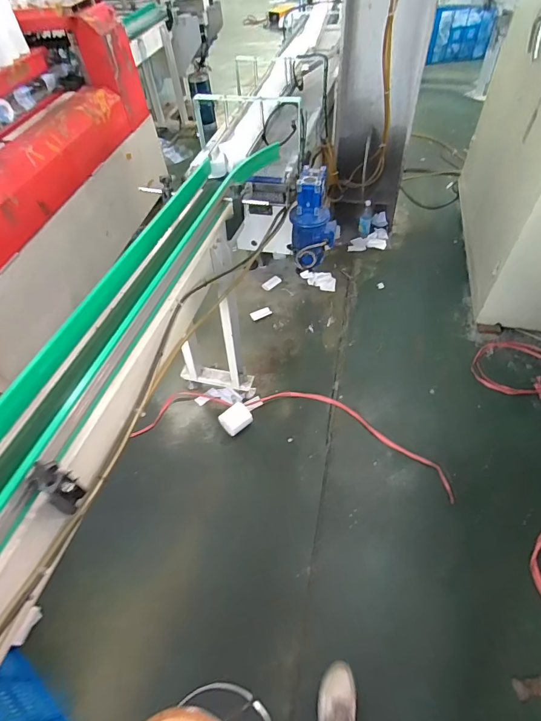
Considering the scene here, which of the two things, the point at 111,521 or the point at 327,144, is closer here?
the point at 111,521

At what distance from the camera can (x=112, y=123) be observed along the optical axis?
2245mm

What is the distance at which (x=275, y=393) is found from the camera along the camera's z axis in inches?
69.37

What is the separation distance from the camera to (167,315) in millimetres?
992

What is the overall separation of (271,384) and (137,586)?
0.967 metres

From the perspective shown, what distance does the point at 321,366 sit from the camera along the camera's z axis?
1.851 meters

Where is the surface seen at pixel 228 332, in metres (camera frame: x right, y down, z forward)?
(-0.157, -0.103, 1.448)

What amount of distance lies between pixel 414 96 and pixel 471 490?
1925mm

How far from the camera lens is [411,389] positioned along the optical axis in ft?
6.002

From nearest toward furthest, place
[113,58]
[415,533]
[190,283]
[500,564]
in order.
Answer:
[190,283], [500,564], [415,533], [113,58]

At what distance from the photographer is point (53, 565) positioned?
0.689 metres

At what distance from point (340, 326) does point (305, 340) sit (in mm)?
281

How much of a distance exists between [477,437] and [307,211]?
1140 millimetres

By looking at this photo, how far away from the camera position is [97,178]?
214.8 centimetres

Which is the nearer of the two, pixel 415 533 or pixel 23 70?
pixel 415 533

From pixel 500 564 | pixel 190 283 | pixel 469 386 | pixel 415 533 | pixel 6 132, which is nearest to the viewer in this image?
pixel 190 283

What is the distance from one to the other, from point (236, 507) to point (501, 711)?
1.059 meters

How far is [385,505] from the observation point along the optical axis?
60.39 inches

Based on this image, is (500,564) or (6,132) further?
(6,132)

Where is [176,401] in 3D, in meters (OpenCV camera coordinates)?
(-0.436, 0.189, 1.796)

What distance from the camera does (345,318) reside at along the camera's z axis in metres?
2.095

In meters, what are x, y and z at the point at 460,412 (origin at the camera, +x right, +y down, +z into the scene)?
(0.815, 0.225, 1.667)

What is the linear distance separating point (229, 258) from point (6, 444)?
0.841 metres
